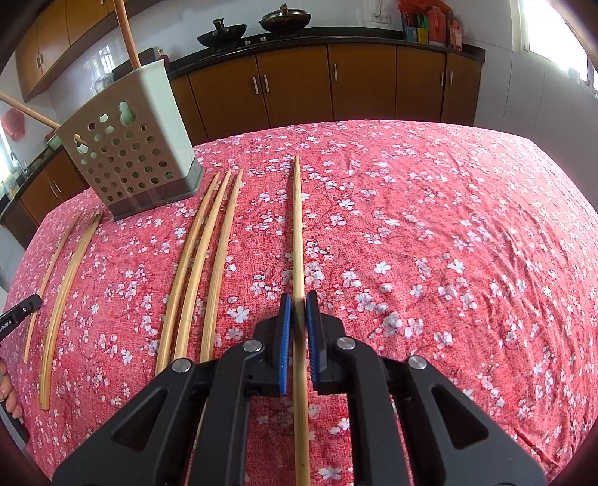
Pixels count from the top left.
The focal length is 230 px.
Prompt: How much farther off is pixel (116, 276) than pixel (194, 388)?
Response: 9.9 cm.

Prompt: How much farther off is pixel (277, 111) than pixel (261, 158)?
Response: 90.5 cm.

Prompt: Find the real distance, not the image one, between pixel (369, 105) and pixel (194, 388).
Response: Close to 148.0 cm.

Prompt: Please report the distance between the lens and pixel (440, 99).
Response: Looks like 109.7 cm.

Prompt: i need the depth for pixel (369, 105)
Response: It's about 116.3 cm away.

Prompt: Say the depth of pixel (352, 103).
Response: Close to 115.1 cm.

